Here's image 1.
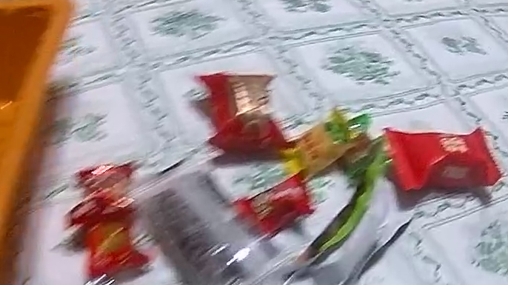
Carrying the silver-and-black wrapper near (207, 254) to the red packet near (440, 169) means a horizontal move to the right in the frame.
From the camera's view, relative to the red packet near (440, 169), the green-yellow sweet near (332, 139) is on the left.
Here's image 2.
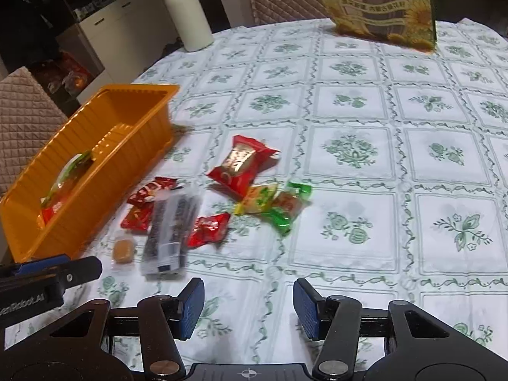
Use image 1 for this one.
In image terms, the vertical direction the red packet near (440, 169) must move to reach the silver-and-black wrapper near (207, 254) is down.
